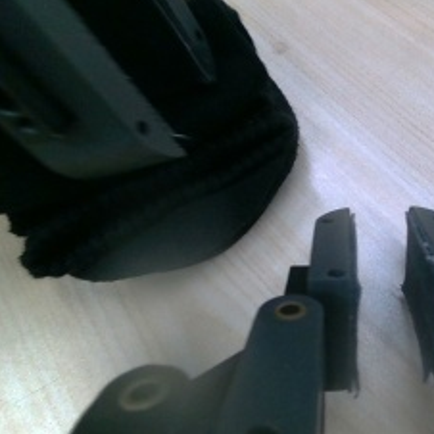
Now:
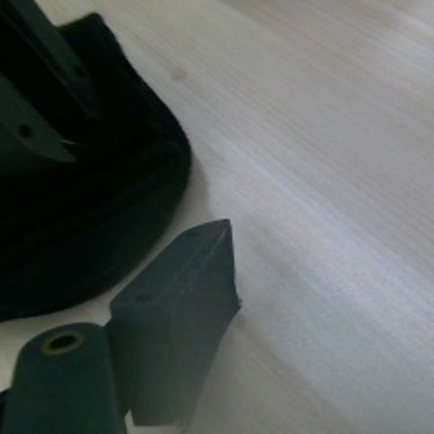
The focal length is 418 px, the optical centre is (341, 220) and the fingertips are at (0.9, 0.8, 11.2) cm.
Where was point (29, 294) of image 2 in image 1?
[160, 253]
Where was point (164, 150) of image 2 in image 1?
[279, 121]
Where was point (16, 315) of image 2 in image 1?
[152, 270]
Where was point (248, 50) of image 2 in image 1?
[348, 25]
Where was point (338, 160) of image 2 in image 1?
out of view
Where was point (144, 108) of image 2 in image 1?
[258, 76]
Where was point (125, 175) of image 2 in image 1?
[243, 148]
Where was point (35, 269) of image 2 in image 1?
[164, 231]
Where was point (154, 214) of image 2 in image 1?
[267, 184]
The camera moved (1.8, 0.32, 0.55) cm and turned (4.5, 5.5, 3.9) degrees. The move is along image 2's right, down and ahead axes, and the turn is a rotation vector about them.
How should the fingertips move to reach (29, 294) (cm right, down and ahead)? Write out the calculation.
In image 1: (160, 253)
Lens distortion: small
With the camera's turn undone = (160, 253) rotated by (-4.5, -5.5, -3.9) degrees = (112, 303)
Parallax in x = 112 - 29 = 83 px
Pixels from centre = 112 - 341 = -229 px
Depth = (focal length * move right - pixels from centre * move ahead) / parallax = (418 * 1.8 - (-229) * 0.55) / 83 = (752.4 - (-125.95)) / 83 = 878.35 / 83 = 10.6 cm
Right of the camera = (x - centre x) * depth / focal length = (29 - 341) * 10.6 / 418 = -7.9 cm
Down from the camera = (y - centre y) * depth / focal length = (294 - 220) * 10.6 / 418 = 1.9 cm
From the fingertips = (right, down, depth) - fingertips = (-7.9, 1.9, 10.6) - (0.9, 0.8, 11.2) = (-8.8, 1.1, -0.6) cm
Would the fingertips close on that exact spot? no
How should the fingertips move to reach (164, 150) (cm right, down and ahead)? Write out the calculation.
In image 1: (279, 121)
Lens distortion: small
With the camera's turn undone = (279, 121) rotated by (-4.5, -5.5, -3.9) degrees = (233, 159)
Parallax in x = 233 - 164 = 69 px
Pixels from centre = 233 - 341 = -108 px
Depth = (focal length * move right - pixels from centre * move ahead) / parallax = (418 * 1.8 - (-108) * 0.55) / 69 = (752.4 - (-59.4)) / 69 = 811.8 / 69 = 11.8 cm
Right of the camera = (x - centre x) * depth / focal length = (164 - 341) * 11.8 / 418 = -5.0 cm
Down from the camera = (y - centre y) * depth / focal length = (150 - 220) * 11.8 / 418 = -2.0 cm
From the fingertips = (right, down, depth) - fingertips = (-5.0, -2.0, 11.8) - (0.9, 0.8, 11.2) = (-5.9, -2.8, 0.6) cm
Would the fingertips close on that exact spot? no
